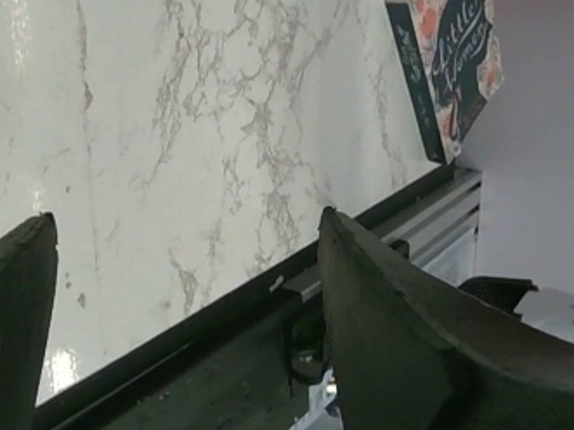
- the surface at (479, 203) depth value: 0.853 m
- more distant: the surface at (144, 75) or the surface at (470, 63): the surface at (470, 63)
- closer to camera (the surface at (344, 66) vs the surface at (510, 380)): the surface at (510, 380)
